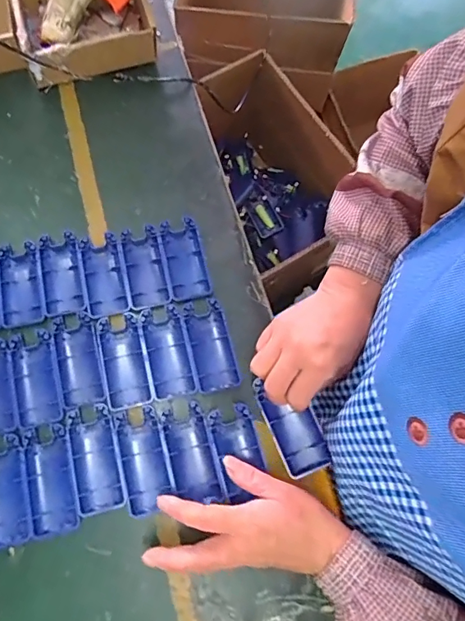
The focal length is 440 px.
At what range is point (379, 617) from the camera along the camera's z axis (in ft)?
1.233

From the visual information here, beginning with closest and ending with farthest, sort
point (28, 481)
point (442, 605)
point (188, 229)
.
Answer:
point (442, 605) < point (28, 481) < point (188, 229)

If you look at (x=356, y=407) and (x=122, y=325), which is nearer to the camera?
(x=356, y=407)

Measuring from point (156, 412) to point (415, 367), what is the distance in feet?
0.823

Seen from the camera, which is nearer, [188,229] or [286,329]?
[286,329]

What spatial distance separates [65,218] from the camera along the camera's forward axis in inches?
19.55

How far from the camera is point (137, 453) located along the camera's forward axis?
0.450 meters

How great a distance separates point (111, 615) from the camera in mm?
427

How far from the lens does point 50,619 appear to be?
42.2 centimetres

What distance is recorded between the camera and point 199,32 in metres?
0.830

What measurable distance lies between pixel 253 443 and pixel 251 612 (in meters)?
0.142

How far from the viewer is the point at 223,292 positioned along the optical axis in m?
0.504

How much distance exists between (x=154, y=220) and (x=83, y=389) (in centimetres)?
20.1

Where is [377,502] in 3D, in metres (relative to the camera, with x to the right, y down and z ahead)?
(0.110, 0.145, 0.383)

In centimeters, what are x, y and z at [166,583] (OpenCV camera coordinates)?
(-6.4, 24.7, 43.9)

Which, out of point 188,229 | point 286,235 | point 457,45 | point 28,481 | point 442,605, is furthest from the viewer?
point 286,235

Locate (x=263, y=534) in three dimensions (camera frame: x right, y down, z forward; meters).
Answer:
(0.023, 0.183, 0.403)

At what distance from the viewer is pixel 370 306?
0.416 meters

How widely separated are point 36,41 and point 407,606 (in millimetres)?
682

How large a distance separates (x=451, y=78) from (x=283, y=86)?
446 millimetres

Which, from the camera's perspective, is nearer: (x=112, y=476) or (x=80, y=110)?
(x=112, y=476)

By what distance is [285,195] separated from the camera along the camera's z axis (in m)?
0.853

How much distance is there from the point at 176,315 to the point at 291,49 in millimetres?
665
